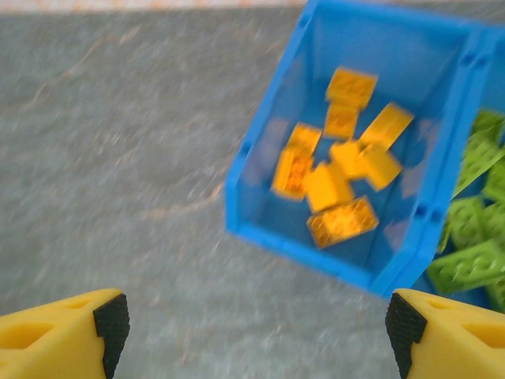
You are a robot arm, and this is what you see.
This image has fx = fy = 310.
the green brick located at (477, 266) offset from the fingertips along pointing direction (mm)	151
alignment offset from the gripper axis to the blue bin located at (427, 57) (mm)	right 165 / up 56
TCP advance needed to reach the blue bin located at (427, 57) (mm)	251
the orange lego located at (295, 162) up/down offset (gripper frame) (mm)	down 51
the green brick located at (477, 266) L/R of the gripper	right
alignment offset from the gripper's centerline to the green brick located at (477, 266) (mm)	right 202 / down 115
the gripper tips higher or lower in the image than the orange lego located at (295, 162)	lower
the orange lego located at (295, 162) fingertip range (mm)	255
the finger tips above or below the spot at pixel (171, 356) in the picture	above
